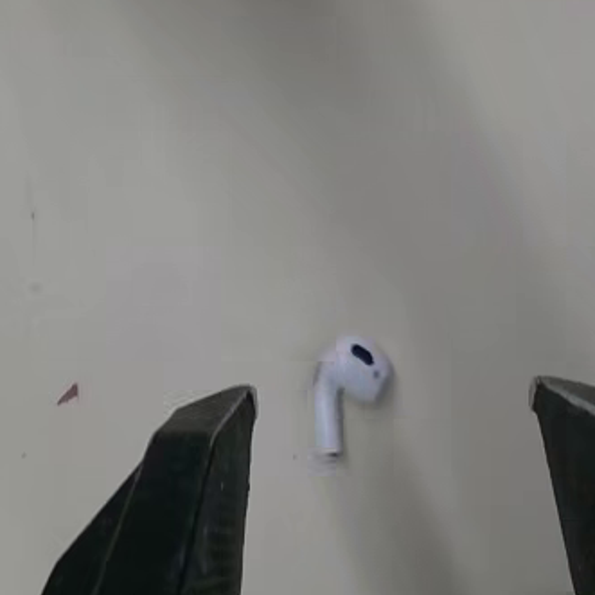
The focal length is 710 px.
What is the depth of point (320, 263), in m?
0.163
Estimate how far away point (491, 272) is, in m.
0.160
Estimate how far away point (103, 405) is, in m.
0.158
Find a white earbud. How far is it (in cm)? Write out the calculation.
Pixel: (355, 369)
Edge pixels: (317, 427), (373, 343)
Apparent size = √((373 - 317)² + (427 - 343)²) = 101 px
True size ≈ 2.3 cm
Depth = focal length · true size / apparent size = 710 · 2.3 / 101 = 16.2 cm
